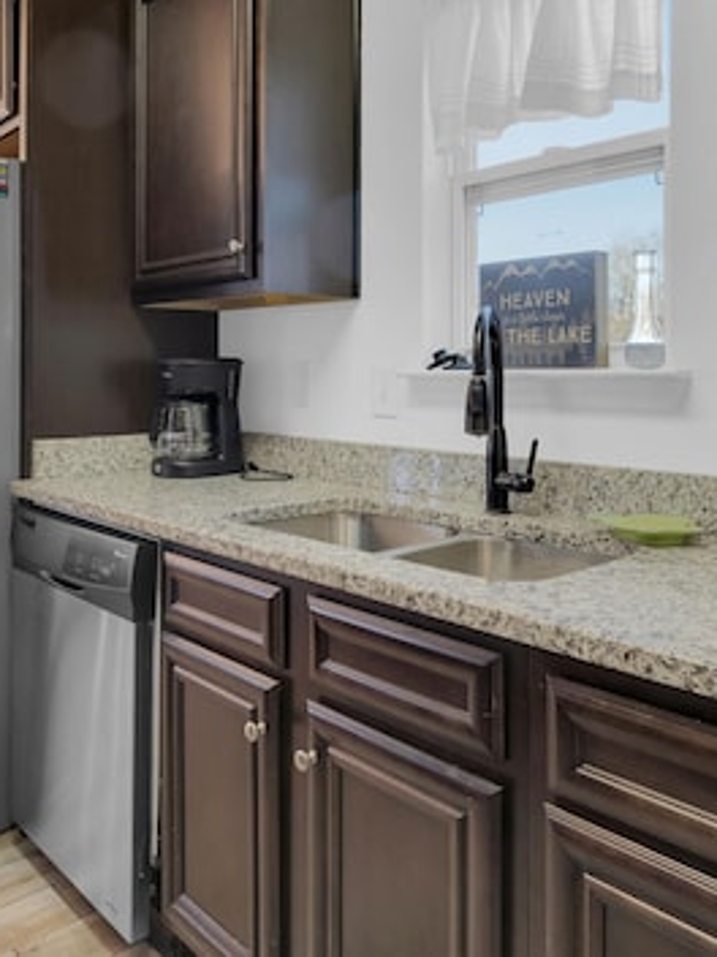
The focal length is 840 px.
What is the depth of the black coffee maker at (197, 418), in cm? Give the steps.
Edge pixels: (197, 358), (197, 478)
Physical size ~ 33.9 cm
Size in the image = 478 - 358 = 120 px
Distance = focal length * physical size / size in the image = 840 * 33.9 / 120 = 237.3 cm
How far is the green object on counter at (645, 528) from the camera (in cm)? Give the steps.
Edge pixels: (605, 529), (699, 529)
Physical size ~ 16.2 cm
Size in the image = 699 - 605 = 94 px
Distance = focal length * physical size / size in the image = 840 * 16.2 / 94 = 144.8 cm
